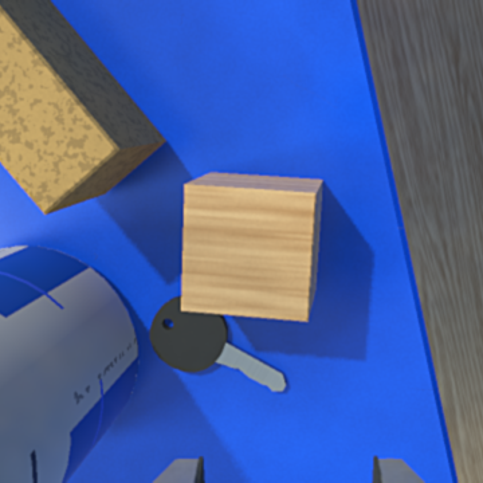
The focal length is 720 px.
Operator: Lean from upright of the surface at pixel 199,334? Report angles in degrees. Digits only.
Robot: 90
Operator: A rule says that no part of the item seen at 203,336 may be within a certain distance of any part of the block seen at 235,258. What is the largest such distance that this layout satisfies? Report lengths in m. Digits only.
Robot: 0.006
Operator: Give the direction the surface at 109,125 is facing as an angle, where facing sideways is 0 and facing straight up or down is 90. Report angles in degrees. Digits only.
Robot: 1
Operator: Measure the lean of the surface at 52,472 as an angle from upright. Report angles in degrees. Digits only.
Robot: 0
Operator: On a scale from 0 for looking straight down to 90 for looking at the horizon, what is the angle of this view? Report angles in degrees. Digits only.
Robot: 14
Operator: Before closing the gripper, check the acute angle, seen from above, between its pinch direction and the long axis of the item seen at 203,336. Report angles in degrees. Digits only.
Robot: 38
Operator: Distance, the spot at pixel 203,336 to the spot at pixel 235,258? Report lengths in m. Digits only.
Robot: 0.051
